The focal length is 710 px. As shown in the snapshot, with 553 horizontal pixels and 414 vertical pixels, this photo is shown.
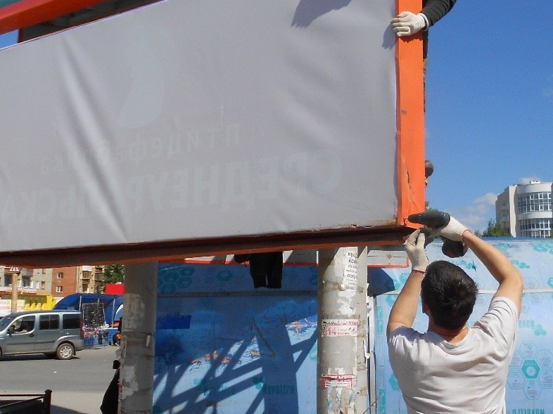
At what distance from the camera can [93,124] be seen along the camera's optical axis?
593cm

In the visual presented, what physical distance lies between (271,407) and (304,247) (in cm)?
443

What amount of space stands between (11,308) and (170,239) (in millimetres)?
44068

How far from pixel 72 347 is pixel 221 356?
21340 millimetres

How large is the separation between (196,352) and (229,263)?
1196 millimetres

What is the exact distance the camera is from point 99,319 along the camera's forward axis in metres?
37.9

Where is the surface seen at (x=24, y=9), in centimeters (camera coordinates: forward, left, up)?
(692, 238, 189)

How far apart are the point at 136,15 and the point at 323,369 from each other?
333 cm

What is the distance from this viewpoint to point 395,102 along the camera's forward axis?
4.04 meters

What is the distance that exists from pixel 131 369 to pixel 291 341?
7.62 ft

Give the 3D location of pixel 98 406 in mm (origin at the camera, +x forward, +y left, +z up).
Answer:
(15904, 3762, -4244)

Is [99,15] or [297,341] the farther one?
[297,341]

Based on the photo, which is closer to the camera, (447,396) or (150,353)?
(447,396)

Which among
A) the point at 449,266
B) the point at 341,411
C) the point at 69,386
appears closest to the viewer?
the point at 449,266

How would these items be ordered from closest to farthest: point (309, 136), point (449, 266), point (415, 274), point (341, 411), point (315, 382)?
point (449, 266)
point (415, 274)
point (309, 136)
point (341, 411)
point (315, 382)

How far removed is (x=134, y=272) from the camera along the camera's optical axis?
698 cm

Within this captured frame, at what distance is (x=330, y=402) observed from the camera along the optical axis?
6109 mm

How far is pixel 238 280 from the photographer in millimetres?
9027

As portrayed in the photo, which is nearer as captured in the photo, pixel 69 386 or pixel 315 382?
pixel 315 382

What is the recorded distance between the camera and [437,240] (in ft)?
33.9

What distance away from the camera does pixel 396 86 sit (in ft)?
13.3

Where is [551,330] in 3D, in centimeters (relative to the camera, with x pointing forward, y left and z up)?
(828, -327, -146)

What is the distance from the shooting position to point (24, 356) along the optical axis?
28.7 meters
